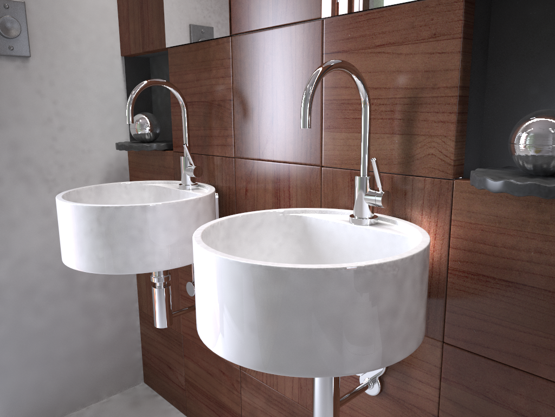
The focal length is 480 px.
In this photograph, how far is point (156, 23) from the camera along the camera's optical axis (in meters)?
1.50

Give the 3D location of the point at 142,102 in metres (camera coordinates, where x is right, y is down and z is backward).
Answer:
(-0.50, -0.39, -1.79)

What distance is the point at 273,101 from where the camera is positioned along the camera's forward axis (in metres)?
1.18

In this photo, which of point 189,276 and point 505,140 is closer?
point 505,140

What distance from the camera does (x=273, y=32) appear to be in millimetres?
1144

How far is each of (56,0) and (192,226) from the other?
0.92 meters

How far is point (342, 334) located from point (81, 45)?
4.56 ft

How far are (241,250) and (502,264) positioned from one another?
499 millimetres

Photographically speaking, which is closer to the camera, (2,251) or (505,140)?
(505,140)

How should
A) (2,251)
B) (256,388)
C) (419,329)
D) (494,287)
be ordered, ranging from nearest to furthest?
(419,329) < (494,287) < (256,388) < (2,251)

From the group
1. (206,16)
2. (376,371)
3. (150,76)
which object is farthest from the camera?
(150,76)

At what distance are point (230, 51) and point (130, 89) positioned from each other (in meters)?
0.63

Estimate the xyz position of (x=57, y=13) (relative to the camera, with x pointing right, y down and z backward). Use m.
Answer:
(-0.71, -0.62, -1.54)

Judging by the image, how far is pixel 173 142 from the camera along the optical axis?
153 centimetres

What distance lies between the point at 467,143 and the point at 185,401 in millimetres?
1348

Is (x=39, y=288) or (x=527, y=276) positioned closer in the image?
(x=527, y=276)

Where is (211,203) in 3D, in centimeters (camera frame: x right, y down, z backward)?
(-18, -1, -127)

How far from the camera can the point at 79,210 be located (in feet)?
3.71

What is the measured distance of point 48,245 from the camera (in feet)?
5.32

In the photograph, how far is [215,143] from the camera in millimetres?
1373

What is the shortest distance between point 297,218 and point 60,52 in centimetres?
105

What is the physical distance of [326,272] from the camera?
662mm

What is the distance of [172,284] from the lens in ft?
5.48
